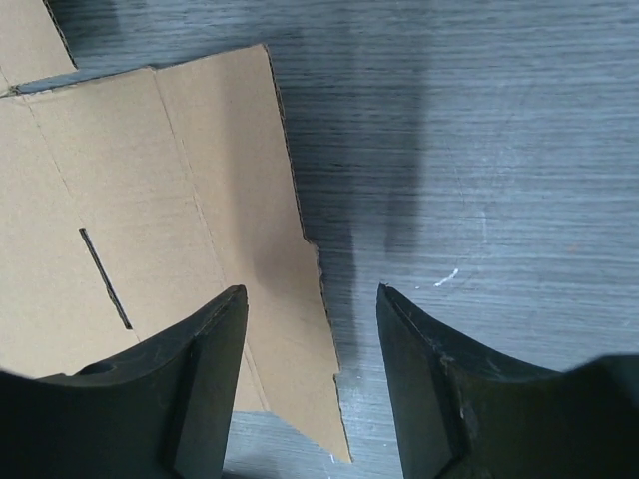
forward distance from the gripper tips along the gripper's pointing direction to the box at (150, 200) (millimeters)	43
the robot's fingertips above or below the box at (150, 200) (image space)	below
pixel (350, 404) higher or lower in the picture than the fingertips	lower
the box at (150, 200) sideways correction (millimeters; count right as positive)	-70
